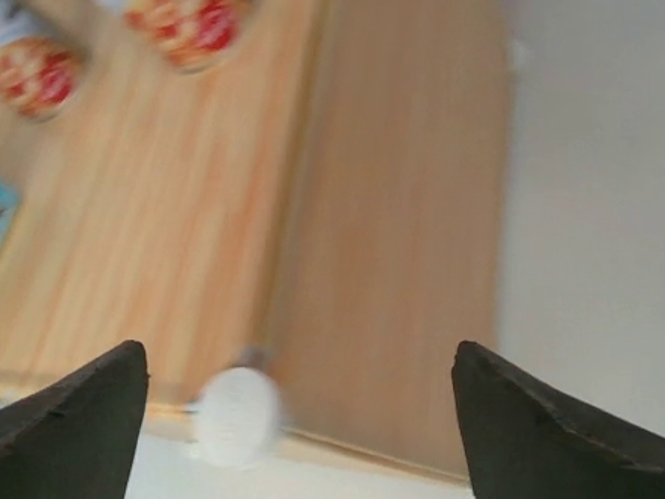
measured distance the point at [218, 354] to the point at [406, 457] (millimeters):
148
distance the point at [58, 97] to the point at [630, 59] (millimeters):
471
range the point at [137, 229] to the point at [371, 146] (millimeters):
123
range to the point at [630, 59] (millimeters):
538
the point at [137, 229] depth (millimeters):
284
